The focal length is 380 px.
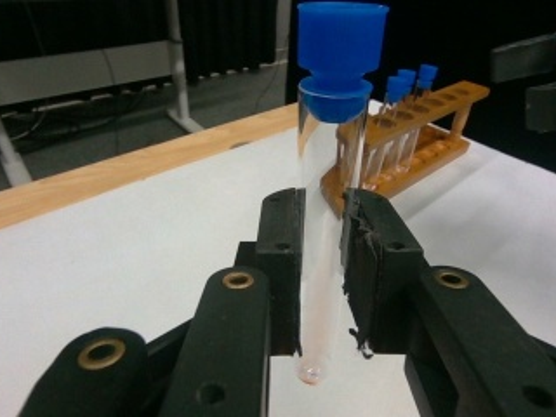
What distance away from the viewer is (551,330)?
0.907 feet

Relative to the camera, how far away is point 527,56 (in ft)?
0.88

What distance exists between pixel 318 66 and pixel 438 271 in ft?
0.14

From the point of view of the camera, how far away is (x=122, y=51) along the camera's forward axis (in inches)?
63.75

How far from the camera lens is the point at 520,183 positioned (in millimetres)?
440

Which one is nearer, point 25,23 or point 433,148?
point 433,148

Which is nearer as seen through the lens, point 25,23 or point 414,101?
point 414,101

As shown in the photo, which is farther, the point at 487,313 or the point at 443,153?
the point at 443,153

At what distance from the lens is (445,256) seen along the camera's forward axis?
1.100 feet

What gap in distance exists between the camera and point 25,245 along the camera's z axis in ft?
1.06

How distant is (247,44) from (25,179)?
1631 mm

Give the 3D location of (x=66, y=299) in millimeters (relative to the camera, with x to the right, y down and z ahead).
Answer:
(-155, 67, 280)

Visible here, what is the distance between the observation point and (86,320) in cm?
26.7

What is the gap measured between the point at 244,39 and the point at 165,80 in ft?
1.96

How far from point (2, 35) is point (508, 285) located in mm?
1945

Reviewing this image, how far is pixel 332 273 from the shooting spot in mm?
86

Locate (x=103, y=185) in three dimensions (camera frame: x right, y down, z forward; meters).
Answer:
(-0.198, -0.027, 0.432)
